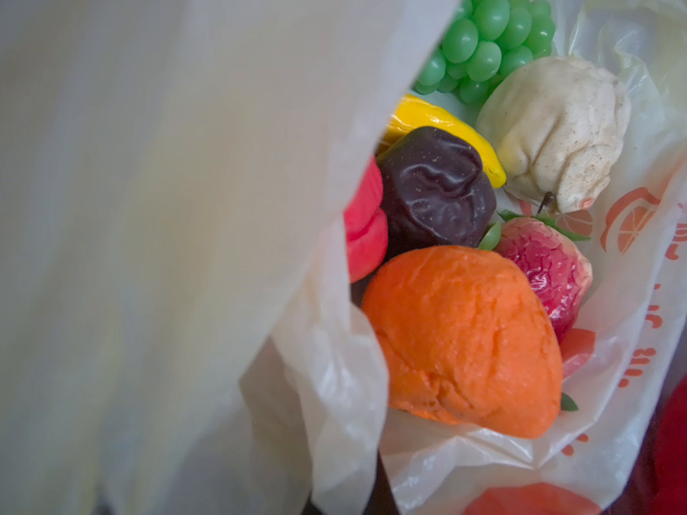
**Question:** The fruits at pixel (461, 340) is how far from the camera?
**Answer:** 0.08 m

**Question:** How much distance separates the camera from the spot at pixel (522, 340)?
**Answer:** 0.08 m

**Question:** Which of the spot at pixel (564, 279) and the spot at pixel (624, 227) is the camera farther from?
**Answer:** The spot at pixel (624, 227)

**Question:** Work out how far the spot at pixel (564, 279) is from the fruits at pixel (461, 340).
**Answer:** 0.07 m

**Question:** What's the depth of the spot at pixel (561, 116) in this frame?
**Answer:** 0.14 m

**Question:** whether the spot at pixel (681, 228) is farther from the viewer than the spot at pixel (628, 405)
True or false?
**Answer:** True

**Question:** From where this photo was taken, how far away is the spot at pixel (587, 454)?
**Answer:** 0.11 m

